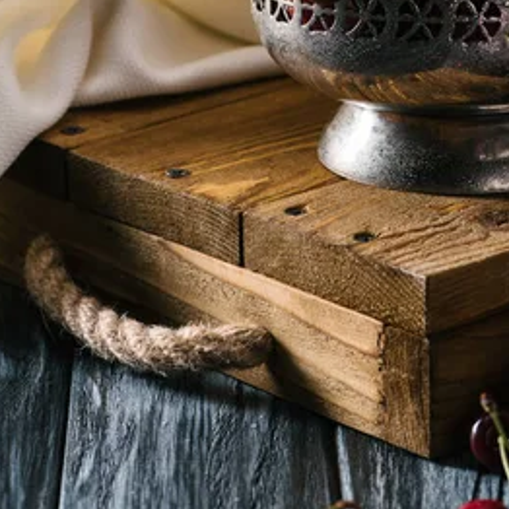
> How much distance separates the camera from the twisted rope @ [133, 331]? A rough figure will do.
100 centimeters.
